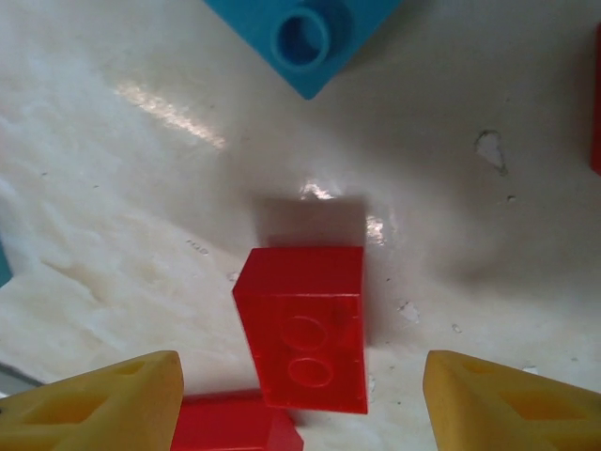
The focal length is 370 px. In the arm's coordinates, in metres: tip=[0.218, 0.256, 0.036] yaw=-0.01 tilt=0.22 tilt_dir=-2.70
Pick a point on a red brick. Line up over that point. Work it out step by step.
Red brick: at (304, 330)
Where the gripper would land: (308, 347)
Gap right in the picture ~ -0.001 m
Gap up in the picture ~ 0.006 m
Picture right, in the arm's axes = (cos(yaw), sin(yaw)) = (cos(-0.01), sin(-0.01)) = (1.000, -0.010)
Picture up, in the arm's axes = (-sin(yaw), cos(yaw)) = (0.010, 1.000)
Move = gap right * picture right + gap up * picture up = -0.001 * (1.000, -0.010) + 0.006 * (0.010, 1.000) = (-0.001, 0.006) m
Target = tip + move = (0.218, 0.256) + (-0.001, 0.006) = (0.217, 0.262) m
Length of the move = sqrt((-0.001)**2 + 0.006**2) = 0.006 m
Lined up already (within 0.02 m)? 0.006 < 0.02, so yes
